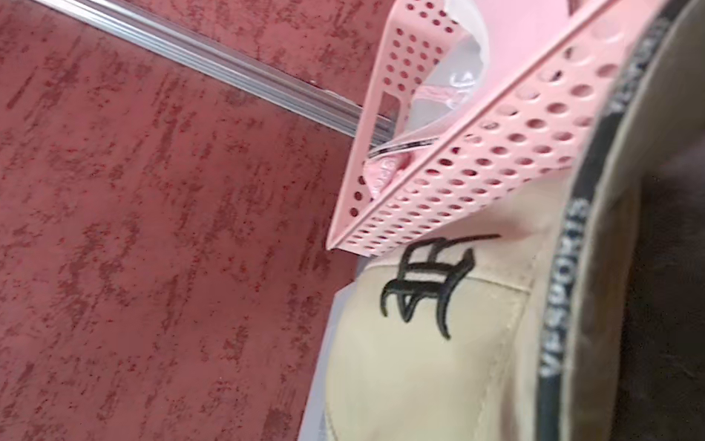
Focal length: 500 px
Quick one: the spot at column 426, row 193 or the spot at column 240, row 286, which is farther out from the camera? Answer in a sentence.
It would be the spot at column 240, row 286.

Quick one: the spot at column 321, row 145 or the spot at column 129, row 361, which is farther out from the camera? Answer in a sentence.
It would be the spot at column 321, row 145.

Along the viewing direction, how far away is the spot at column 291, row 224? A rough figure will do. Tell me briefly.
Roughly 73 cm.

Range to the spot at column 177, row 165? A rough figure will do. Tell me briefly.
70 cm.

